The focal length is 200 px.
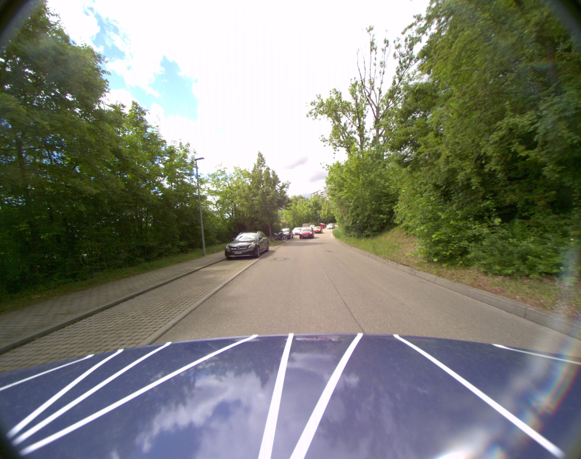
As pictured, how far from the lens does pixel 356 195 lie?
1422cm

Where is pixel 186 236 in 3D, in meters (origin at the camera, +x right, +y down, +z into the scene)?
(-7.54, 0.36, 14.65)

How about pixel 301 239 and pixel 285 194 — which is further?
pixel 301 239

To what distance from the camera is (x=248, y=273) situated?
7882 millimetres

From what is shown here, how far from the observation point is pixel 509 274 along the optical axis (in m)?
4.28

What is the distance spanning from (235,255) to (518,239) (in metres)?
10.1

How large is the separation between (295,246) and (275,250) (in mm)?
3340

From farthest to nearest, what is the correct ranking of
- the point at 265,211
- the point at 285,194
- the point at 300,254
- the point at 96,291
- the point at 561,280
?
1. the point at 265,211
2. the point at 285,194
3. the point at 300,254
4. the point at 96,291
5. the point at 561,280

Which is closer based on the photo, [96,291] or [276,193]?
[96,291]

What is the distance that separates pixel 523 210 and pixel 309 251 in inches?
427

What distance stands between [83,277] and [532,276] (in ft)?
41.1

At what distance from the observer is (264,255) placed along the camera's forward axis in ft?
42.1

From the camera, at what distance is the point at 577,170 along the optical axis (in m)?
3.69

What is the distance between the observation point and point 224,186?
27.5m

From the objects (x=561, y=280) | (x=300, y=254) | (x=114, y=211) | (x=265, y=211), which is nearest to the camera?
(x=561, y=280)

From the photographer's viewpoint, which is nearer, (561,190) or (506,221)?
(561,190)

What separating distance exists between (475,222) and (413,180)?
312 centimetres

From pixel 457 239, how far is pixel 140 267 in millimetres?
13135

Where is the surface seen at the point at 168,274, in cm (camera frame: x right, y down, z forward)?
(-490, 171, 813)

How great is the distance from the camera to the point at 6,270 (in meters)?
5.10

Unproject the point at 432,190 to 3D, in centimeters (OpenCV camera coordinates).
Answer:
(468, -138, 677)

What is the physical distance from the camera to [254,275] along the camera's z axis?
754 centimetres

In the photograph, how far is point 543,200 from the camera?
3.93m
